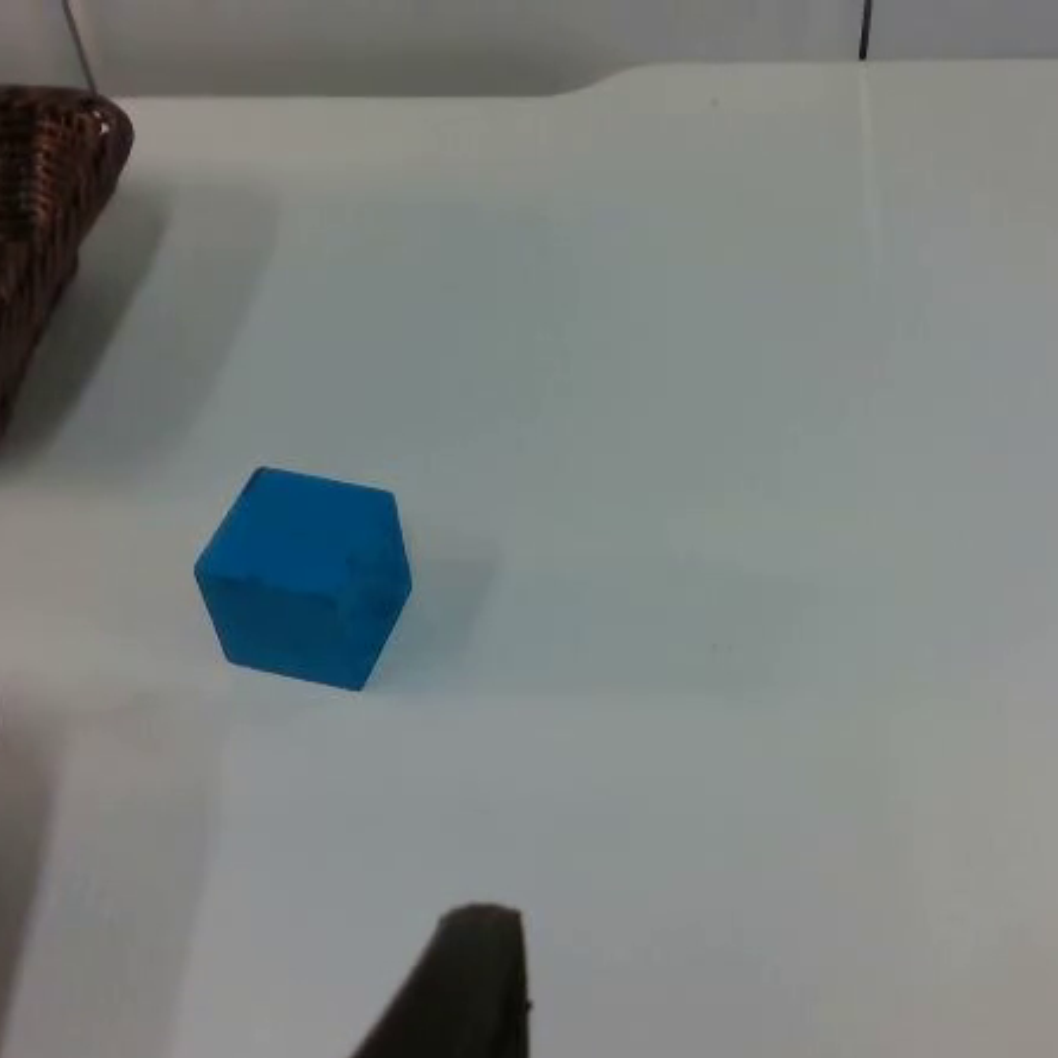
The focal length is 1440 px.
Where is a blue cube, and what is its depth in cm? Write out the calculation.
Position in the image: (304, 581)
Edge pixels: (203, 555), (404, 597)
Apparent span = √((404 - 203)² + (597 - 555)²) = 205 px
True span ≈ 7.0 cm
Depth = focal length × true span / apparent span = 1440 × 7.0 / 205 = 49.2 cm
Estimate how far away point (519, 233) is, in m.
0.641
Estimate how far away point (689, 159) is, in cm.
67.3
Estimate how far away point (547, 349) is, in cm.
59.0
